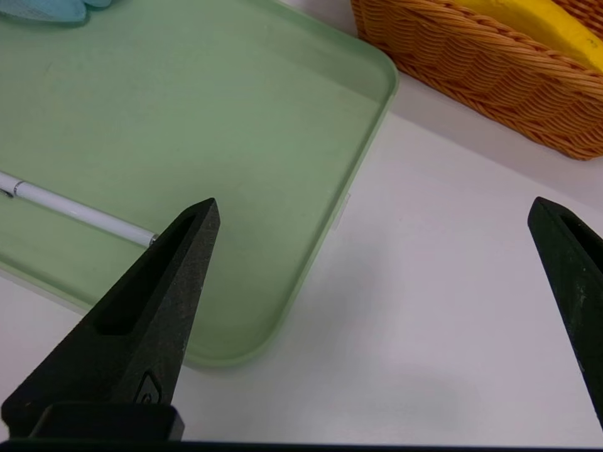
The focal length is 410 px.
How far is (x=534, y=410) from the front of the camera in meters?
0.230

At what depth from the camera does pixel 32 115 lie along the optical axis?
0.275m

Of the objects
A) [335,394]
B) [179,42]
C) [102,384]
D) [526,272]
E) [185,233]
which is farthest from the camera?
[179,42]

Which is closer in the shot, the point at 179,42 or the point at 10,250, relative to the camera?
the point at 10,250

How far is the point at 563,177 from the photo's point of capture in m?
0.307

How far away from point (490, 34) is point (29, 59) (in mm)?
303

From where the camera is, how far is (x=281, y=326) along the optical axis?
0.760ft

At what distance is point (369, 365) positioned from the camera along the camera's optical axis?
0.761 feet

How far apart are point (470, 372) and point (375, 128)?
178 mm

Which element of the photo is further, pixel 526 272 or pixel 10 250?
pixel 526 272

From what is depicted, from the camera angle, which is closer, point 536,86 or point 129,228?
point 129,228

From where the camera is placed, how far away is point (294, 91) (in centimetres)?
30.8

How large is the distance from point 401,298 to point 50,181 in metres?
0.225

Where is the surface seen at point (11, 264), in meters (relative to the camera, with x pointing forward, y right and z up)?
(0.235, -0.157, -0.021)

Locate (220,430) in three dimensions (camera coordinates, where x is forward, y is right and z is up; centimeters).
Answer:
(21.1, -4.1, -10.5)

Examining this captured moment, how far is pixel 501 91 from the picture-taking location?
29.0 centimetres

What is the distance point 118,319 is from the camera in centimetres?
8.3

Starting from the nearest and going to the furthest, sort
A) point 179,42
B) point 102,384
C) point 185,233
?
1. point 102,384
2. point 185,233
3. point 179,42

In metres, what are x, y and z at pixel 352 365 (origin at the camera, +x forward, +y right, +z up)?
(0.231, 0.029, -0.080)

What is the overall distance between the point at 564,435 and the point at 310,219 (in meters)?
0.201

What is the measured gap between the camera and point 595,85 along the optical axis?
0.760 feet

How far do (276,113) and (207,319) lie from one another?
15.2cm

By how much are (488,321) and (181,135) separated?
236mm
